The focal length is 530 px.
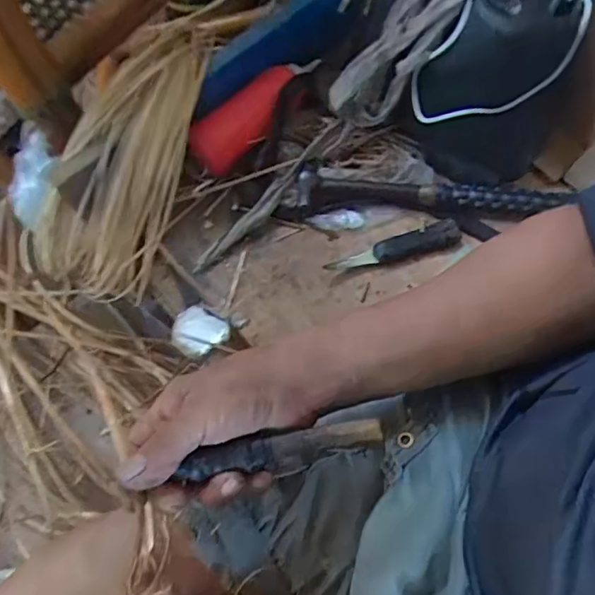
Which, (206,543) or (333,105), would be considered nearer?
(206,543)

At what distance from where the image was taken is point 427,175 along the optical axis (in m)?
0.549

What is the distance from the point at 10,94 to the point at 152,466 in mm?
377

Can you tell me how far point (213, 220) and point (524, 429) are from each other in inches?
14.55

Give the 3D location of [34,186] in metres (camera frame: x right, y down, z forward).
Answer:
(-0.257, -0.109, 0.514)

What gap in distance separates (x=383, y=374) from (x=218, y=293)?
25.0cm

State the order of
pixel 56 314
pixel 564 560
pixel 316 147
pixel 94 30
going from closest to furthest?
pixel 564 560
pixel 94 30
pixel 316 147
pixel 56 314

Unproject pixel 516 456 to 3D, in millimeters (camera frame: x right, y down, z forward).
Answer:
(115, 84, 276)

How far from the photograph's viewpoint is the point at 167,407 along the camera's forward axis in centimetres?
31.9

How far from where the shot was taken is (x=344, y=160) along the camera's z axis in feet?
1.848

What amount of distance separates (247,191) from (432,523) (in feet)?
1.183

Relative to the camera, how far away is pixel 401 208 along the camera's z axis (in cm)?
55.5

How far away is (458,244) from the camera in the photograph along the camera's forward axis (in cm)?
54.3

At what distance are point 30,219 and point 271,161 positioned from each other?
25.2cm

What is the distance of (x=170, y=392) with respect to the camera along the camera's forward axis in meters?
0.320

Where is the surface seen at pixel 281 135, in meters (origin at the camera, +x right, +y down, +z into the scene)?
(-0.017, -0.171, 0.554)

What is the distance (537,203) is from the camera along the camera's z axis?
53.8cm

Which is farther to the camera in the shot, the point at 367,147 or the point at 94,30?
the point at 367,147

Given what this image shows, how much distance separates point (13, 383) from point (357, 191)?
56.7 centimetres

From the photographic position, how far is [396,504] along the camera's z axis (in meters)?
0.339

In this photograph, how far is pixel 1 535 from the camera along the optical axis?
695 mm

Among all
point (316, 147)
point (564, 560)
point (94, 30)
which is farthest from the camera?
point (316, 147)

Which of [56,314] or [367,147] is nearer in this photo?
[367,147]
